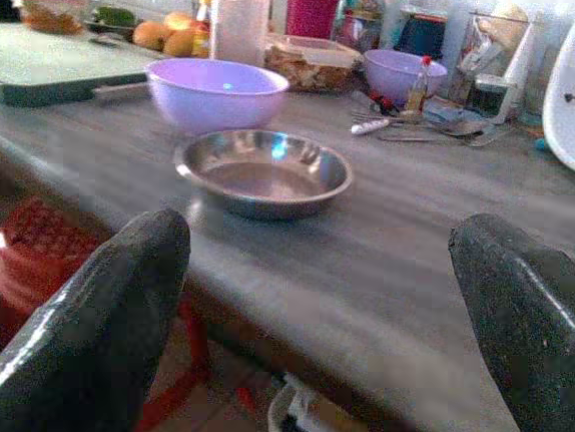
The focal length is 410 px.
How far off is point 130,19 from whoever took this picture in m? Format: JSON Answer: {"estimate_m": 0.827}
How far off is the steel bowl at 262,171 from whoever took this picture in m? Format: JSON Answer: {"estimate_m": 0.335}
How far off is point 574,66 from whoever took this picture in m? Format: JSON Answer: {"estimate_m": 0.452}
How far off is point 91,207 from whoever took this picture in m? Format: JSON Answer: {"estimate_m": 0.287}
How far off is point 511,318 from whoever took this picture in m? Format: JSON Answer: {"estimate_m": 0.074}
How far off is point 224,283 from whoever took this picture in m? Format: JSON Answer: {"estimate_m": 0.232}
what depth is point 90,202 at
(Unit: m) Format: JSON Answer: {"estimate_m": 0.290}
What is the direct line distance between point 574,66 and the steel bowl at 262,171 in m? Format: JSON Answer: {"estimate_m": 0.388}
